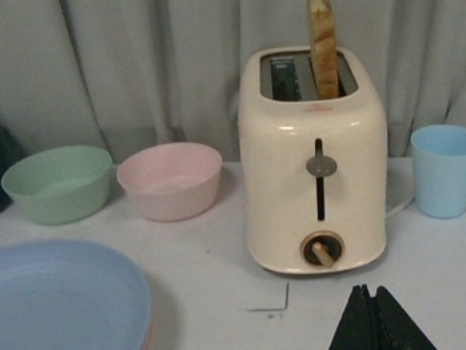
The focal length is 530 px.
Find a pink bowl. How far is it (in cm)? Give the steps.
Location: (163, 197)
Opposite edges: (119, 182), (218, 182)
Size in pixels = 218 - 119 = 99 px
Real size ≈ 11.2 cm
Distance = focal length · real size / size in pixels = 530 · 11.2 / 99 = 60.0 cm
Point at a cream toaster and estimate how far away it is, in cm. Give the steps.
Location: (314, 154)
Opposite edges: (242, 164), (386, 155)
Size in pixels = √((386 - 242)² + (164 - 155)²) = 144 px
Real size ≈ 12.6 cm
Distance = focal length · real size / size in pixels = 530 · 12.6 / 144 = 46.4 cm
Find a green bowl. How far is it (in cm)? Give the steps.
Location: (56, 194)
Opposite edges: (2, 185), (110, 185)
Size in pixels = 110 - 2 = 108 px
Real size ≈ 11.8 cm
Distance = focal length · real size / size in pixels = 530 · 11.8 / 108 = 57.9 cm
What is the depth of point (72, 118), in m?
0.668
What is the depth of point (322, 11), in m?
0.474
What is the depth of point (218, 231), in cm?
58.4
